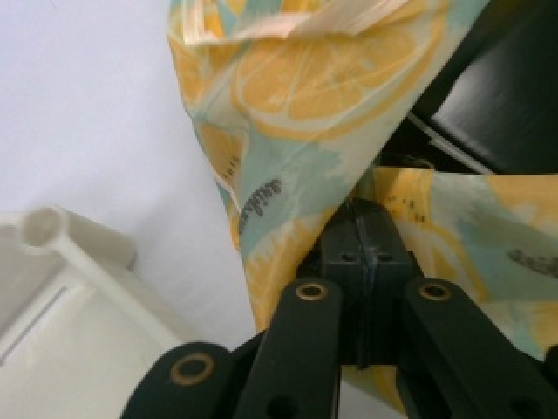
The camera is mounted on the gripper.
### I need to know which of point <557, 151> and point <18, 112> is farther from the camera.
Point <18, 112>, I'd say.

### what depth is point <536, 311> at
About 7.9 centimeters from the camera.

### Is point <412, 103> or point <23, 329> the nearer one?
point <412, 103>

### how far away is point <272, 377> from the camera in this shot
The camera is 5.1 centimeters from point <272, 377>.

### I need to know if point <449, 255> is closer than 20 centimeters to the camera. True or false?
true

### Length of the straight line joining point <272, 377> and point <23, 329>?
It comes to 14.1 centimeters.

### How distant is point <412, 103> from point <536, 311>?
I get 5.5 centimeters.

